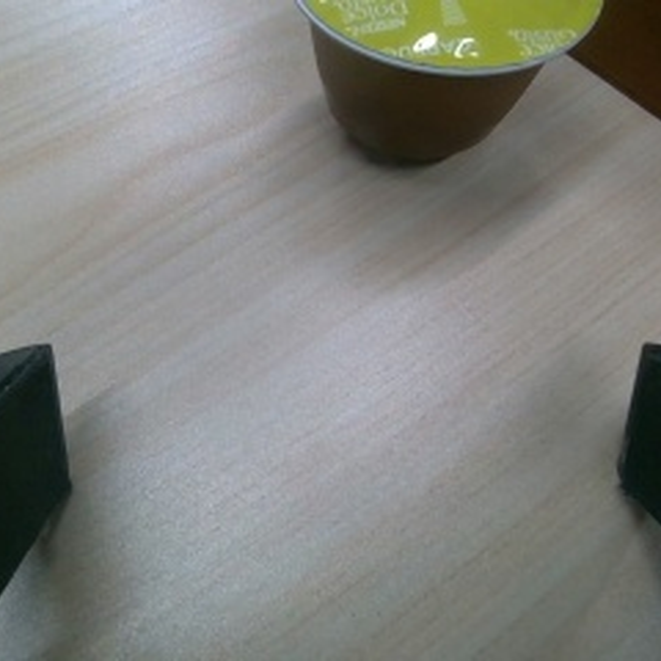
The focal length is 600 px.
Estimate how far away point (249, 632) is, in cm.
9.3
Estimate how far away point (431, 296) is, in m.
0.118
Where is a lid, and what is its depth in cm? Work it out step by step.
Pixel: (458, 37)
Edge pixels: (337, 38), (579, 38)
Apparent size = 579 − 337 = 242 px
Physical size ≈ 3.9 cm
Distance = focal length × physical size ÷ apparent size = 600 × 3.9 ÷ 242 = 9.7 cm
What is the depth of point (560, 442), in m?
0.106
